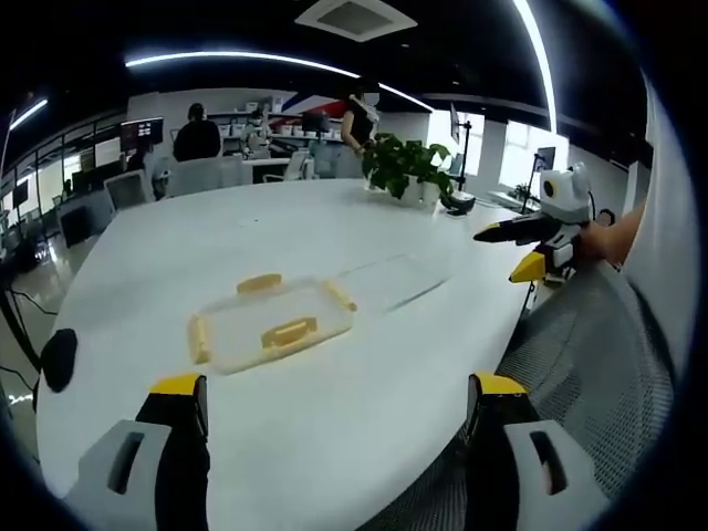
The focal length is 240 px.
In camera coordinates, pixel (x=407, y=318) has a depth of 0.30 m.
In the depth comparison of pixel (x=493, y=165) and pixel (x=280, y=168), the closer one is pixel (x=280, y=168).
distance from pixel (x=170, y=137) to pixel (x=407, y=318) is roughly 5.66 m
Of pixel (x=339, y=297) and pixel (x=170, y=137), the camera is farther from pixel (x=170, y=137).
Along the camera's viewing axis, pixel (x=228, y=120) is 4.13 m out.
